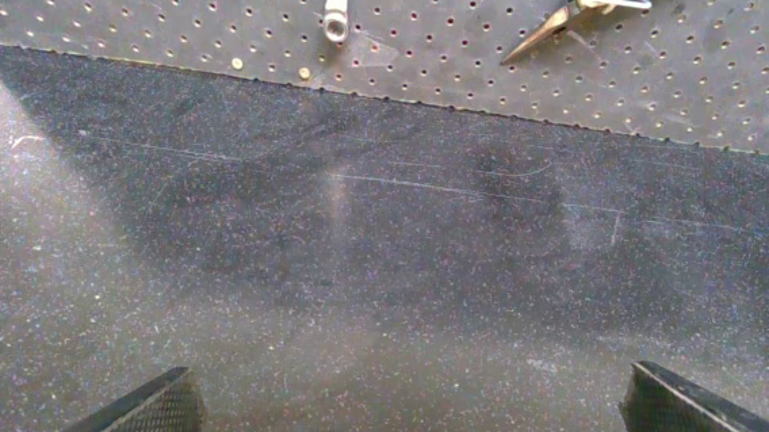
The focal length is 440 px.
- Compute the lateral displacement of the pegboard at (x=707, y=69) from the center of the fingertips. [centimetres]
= 20.6 to the right
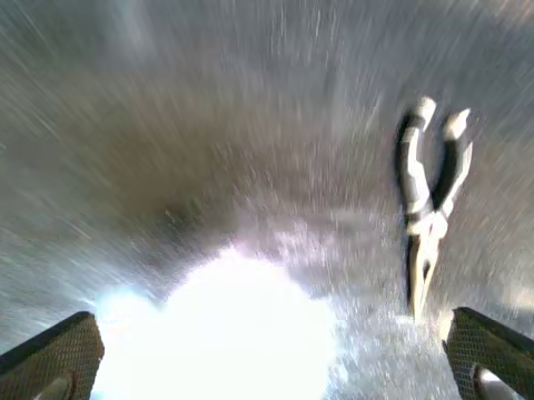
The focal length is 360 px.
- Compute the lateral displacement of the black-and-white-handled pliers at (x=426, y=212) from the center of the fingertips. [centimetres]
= 11.6 to the right
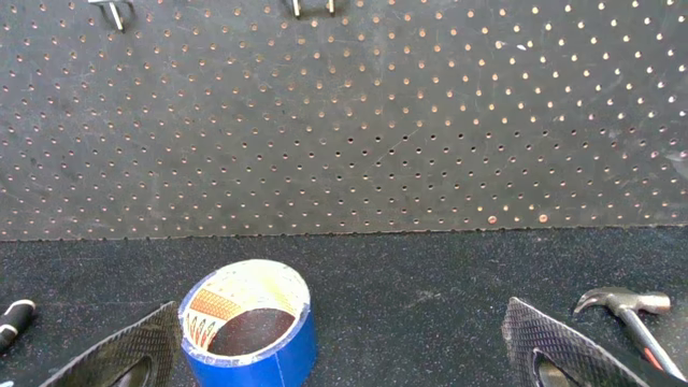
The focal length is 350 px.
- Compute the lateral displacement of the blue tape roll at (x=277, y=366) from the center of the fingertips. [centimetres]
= 4.1 to the left
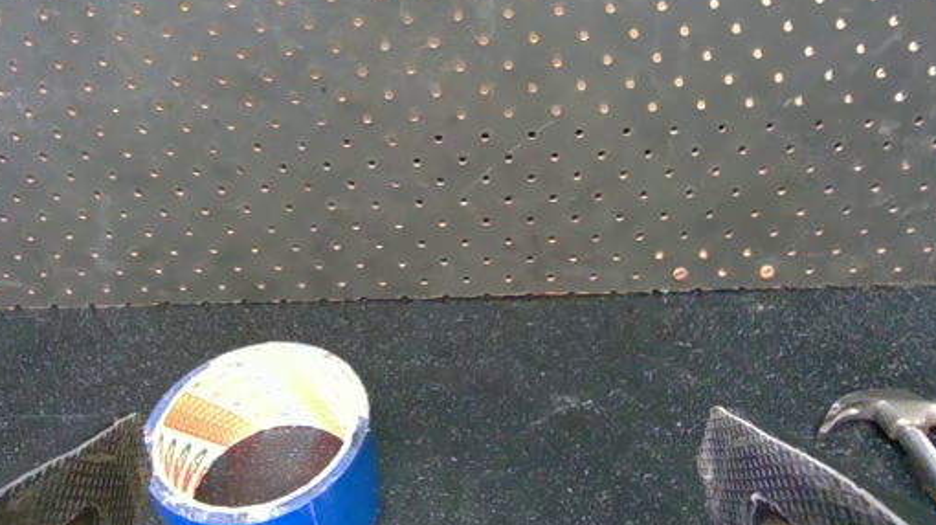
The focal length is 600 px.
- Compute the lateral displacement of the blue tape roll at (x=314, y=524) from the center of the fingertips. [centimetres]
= 4.1 to the left
